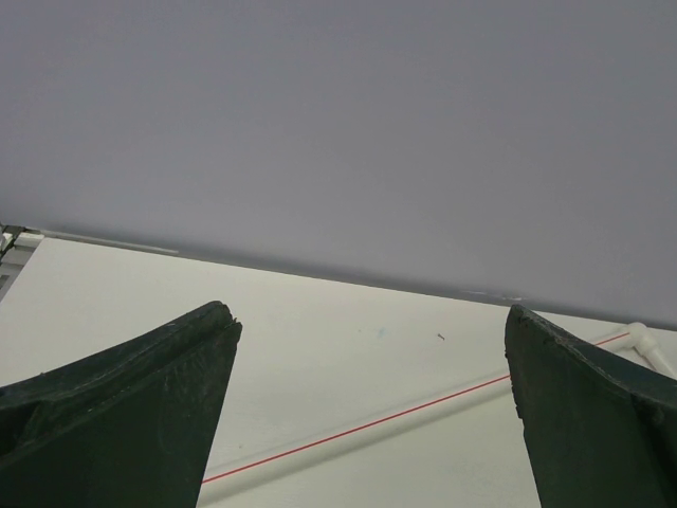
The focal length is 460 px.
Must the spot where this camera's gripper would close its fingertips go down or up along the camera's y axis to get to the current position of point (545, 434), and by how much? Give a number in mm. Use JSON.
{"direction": "down", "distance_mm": 26}

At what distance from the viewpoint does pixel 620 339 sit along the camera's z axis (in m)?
0.650

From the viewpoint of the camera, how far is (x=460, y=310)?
0.653m

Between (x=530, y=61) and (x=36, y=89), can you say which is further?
(x=36, y=89)

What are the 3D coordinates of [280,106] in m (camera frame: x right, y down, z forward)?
(-0.058, -0.151, 0.479)

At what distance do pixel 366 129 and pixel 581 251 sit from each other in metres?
0.352

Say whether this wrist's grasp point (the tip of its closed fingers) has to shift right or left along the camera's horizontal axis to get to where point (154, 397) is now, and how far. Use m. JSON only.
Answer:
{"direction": "left", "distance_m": 0.048}

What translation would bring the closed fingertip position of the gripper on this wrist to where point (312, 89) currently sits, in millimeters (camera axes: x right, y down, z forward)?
(-35, -182, 314)

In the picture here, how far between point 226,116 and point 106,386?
1.464 feet

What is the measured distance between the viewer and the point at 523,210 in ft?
1.831

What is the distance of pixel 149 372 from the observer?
9.8 cm

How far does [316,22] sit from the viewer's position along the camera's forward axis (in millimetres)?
415

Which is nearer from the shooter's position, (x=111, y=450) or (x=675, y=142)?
(x=111, y=450)

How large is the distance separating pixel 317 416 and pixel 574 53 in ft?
1.496

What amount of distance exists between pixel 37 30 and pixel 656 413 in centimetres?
54.2

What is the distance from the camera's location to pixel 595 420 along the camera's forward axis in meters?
0.080

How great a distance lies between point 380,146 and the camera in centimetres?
50.6

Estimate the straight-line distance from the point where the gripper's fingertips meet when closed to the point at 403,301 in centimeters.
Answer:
50.6

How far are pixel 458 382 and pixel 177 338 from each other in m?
0.517

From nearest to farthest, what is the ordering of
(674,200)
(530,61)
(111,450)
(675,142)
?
(111,450)
(530,61)
(675,142)
(674,200)

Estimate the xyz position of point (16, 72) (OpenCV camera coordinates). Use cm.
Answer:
(-30.9, -17.5, 47.3)

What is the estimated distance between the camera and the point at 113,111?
1.632ft

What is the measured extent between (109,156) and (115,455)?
1.707 ft

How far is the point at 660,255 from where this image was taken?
1.977 ft

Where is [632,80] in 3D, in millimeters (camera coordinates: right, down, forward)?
(293, -173, 430)

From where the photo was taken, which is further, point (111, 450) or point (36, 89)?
point (36, 89)

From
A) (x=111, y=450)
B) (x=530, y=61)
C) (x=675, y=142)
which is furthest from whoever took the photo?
(x=675, y=142)
